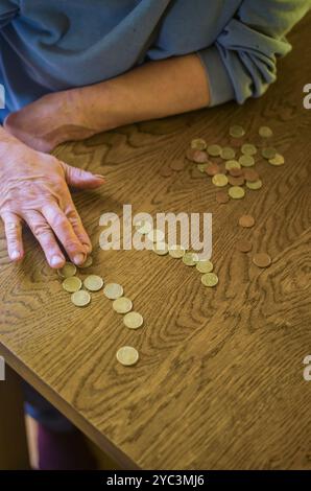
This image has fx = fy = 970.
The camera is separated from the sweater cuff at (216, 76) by 58.2in.
